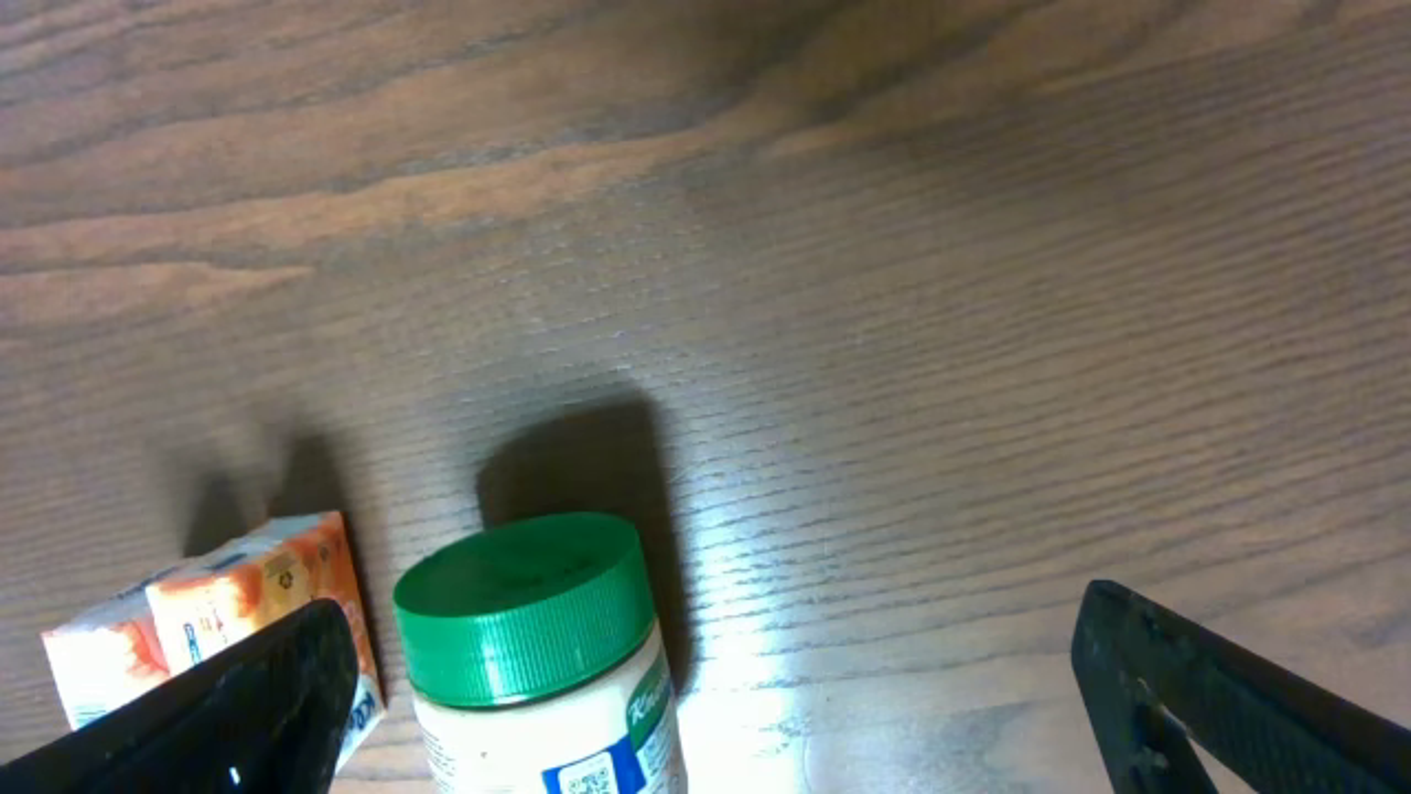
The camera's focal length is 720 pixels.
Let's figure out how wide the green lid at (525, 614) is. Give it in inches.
The green lid at (525, 614): about 2.3 inches.
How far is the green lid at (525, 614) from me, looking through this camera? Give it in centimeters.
It's about 16.1 centimeters away.
